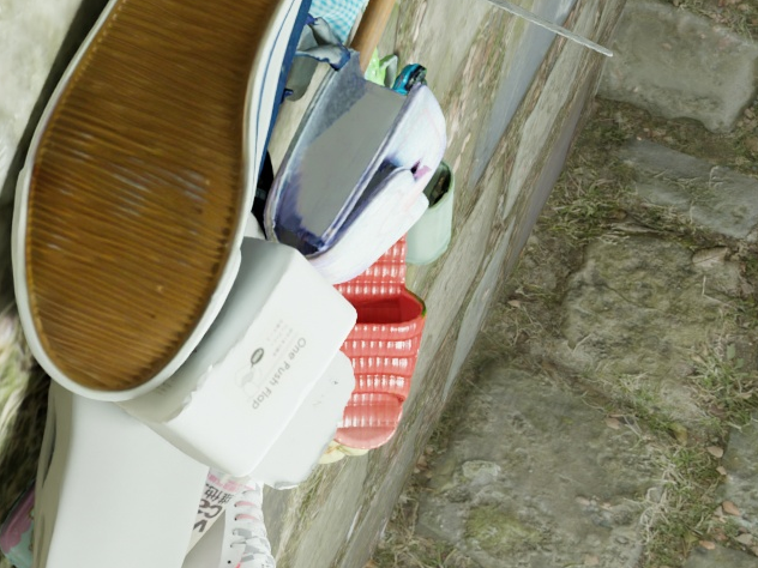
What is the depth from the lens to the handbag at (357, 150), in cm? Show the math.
Edge pixels: (336, 46), (336, 285)
Actual size across the line of sight ≈ 14.7 cm
Apparent size = 285 − 46 = 239 px
Focal length ≈ 1100 px
Distance = focal length × actual size ÷ apparent size = 1100 × 14.7 ÷ 239 = 67.7 cm
